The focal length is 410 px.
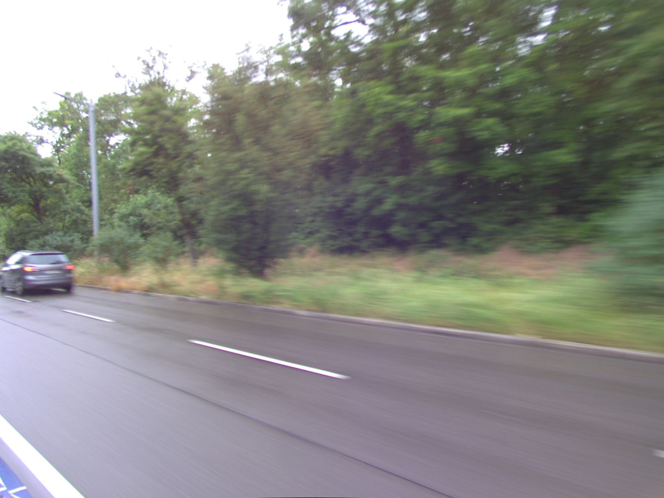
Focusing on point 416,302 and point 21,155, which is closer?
point 416,302

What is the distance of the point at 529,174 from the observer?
46.8ft

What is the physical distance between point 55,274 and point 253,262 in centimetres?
710

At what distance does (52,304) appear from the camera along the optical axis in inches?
469

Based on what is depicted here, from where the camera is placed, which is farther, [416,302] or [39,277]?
[39,277]

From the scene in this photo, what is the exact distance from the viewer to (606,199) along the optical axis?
15693mm

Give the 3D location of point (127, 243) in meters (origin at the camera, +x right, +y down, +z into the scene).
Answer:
(-9.36, -0.24, 18.51)

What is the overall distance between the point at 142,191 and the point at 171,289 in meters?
21.8

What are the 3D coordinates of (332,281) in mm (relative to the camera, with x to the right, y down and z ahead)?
(12, 828, 10719)

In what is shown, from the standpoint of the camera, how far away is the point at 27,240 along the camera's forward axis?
22.5 meters

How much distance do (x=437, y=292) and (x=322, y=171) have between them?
39.9 ft

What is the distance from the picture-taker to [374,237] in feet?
59.5

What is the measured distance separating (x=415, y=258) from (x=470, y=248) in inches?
80.3

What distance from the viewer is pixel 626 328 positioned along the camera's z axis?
6.00m

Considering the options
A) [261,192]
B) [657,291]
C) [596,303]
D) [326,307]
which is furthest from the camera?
[261,192]

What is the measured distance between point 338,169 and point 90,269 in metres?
13.4

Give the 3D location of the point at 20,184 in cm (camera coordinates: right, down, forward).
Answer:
(-1775, -360, 2280)

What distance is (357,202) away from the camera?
17.5 meters

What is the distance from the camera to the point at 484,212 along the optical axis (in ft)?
50.7

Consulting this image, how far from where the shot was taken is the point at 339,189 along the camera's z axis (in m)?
18.2

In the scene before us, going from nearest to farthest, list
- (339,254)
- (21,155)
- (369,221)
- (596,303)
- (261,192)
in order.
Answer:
(596,303) → (261,192) → (369,221) → (339,254) → (21,155)

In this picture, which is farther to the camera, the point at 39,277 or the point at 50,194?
the point at 50,194

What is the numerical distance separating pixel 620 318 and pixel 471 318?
2.08 meters
